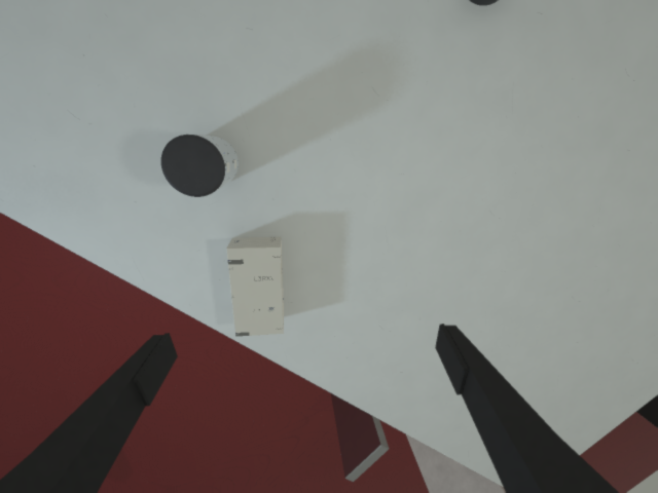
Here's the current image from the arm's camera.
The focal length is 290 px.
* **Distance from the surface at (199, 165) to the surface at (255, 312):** 25.5 cm
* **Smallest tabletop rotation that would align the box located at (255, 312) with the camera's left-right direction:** 89 deg
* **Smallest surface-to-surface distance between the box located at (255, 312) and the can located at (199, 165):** 8.9 cm
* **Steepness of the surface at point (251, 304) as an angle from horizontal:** 0 deg
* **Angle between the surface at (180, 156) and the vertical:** 90 deg
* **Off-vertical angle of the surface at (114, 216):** 90 deg
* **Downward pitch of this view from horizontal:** 69 deg
